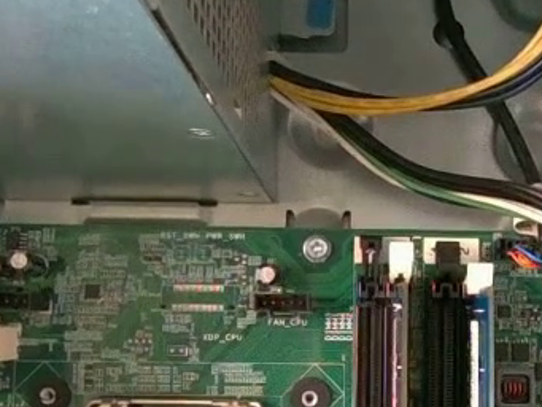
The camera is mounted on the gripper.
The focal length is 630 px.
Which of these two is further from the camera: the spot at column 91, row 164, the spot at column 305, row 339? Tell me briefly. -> The spot at column 305, row 339 is further away.
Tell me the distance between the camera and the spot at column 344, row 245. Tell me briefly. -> Maybe 18.5 centimetres.
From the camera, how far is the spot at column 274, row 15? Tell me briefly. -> It's 19.3 centimetres away.
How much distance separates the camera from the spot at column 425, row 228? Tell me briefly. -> 19.2 centimetres or so.
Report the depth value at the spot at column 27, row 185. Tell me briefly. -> I'd estimate 18.5 centimetres.
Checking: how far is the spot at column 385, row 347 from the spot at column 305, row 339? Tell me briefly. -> I'd say 2.7 centimetres.
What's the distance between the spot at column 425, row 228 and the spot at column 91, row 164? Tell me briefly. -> Best guess: 9.7 centimetres.
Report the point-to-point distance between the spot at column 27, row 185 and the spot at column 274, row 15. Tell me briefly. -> 8.4 centimetres or so.
